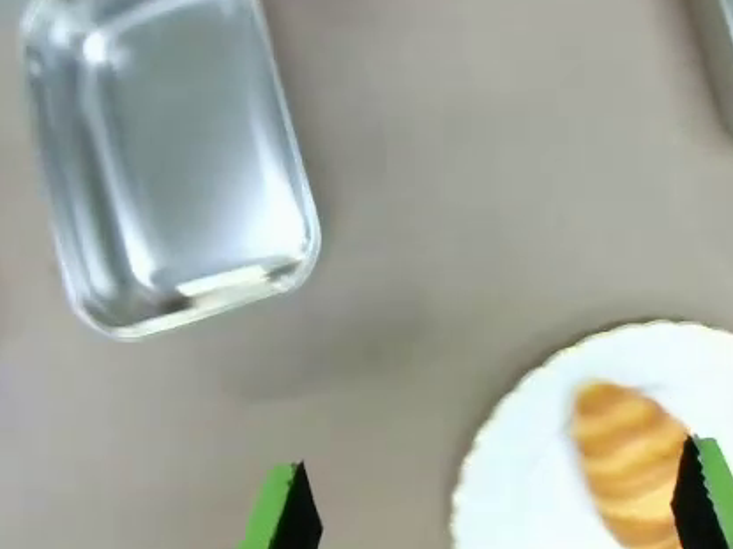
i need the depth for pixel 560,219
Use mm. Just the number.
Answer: 326
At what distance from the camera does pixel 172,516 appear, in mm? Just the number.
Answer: 361
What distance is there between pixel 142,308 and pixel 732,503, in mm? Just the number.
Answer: 294
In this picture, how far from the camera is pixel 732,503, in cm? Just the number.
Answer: 9.6
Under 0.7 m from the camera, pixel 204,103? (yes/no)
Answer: Yes
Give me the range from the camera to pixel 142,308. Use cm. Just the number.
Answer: 32.5
